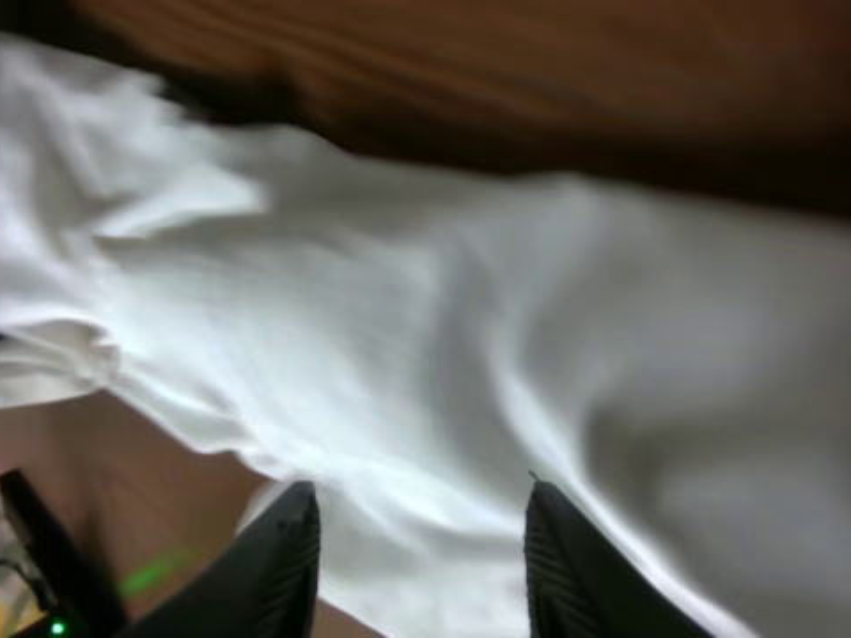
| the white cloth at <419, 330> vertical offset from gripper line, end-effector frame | up by 0.9 cm |
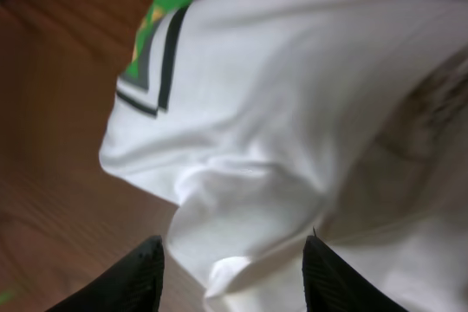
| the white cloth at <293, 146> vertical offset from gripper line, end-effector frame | up by 1.2 cm |
